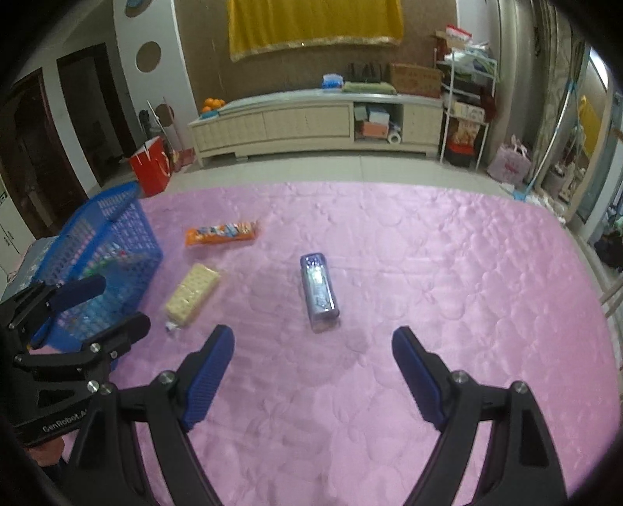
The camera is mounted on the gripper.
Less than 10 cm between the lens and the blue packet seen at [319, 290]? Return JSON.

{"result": false}

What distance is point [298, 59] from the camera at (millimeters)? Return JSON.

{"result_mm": 1225}

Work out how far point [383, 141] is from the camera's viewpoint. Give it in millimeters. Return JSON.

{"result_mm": 1355}

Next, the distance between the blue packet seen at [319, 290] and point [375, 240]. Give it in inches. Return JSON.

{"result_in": 4.6}

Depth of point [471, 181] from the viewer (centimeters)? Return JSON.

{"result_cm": 117.7}

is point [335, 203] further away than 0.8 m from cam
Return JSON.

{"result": false}

